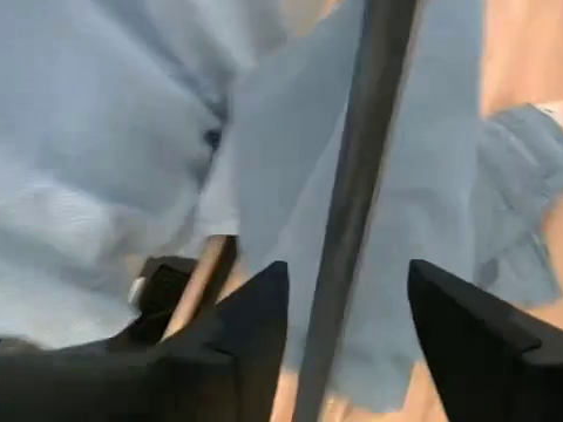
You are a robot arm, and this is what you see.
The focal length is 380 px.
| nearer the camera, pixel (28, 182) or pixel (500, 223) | Pixel (28, 182). |
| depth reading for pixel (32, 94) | 25cm. |
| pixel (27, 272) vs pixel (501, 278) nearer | Pixel (27, 272). |
